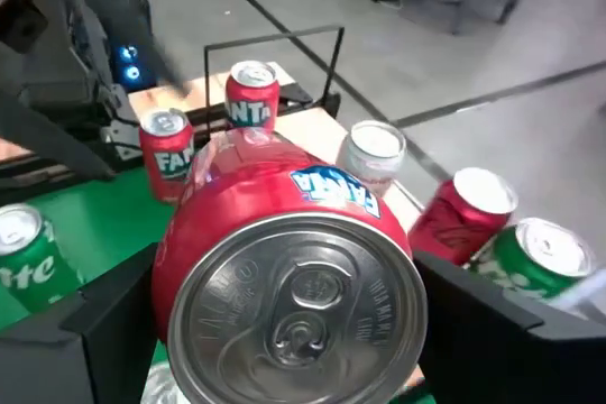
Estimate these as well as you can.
For an observer opposite the camera and looking at it, does the green can near (14, 235) appear to the left of the red Coca-Cola can near (473, 205)?
a. no
b. yes
a

If you average the pixel positions of the red Coca-Cola can near (473, 205) and the green can near (14, 235), is the result to the left or right of the red Coca-Cola can near (473, 205)?
a. left
b. right
a

